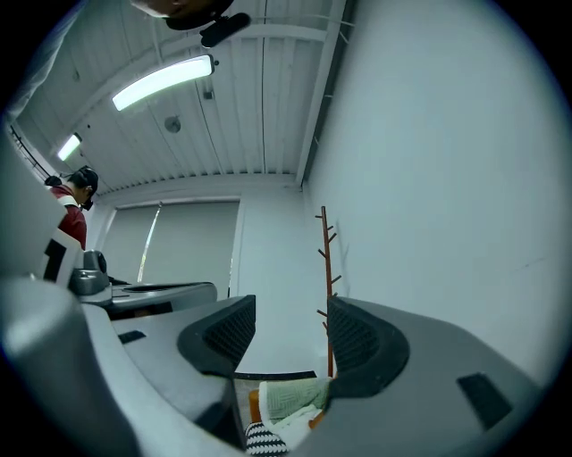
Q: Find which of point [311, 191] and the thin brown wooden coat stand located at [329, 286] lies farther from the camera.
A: point [311, 191]
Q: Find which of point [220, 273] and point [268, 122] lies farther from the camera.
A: point [220, 273]
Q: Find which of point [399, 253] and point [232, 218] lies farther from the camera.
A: point [232, 218]
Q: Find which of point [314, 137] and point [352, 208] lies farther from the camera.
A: point [314, 137]
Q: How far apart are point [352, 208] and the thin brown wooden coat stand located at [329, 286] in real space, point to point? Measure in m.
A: 0.58 m
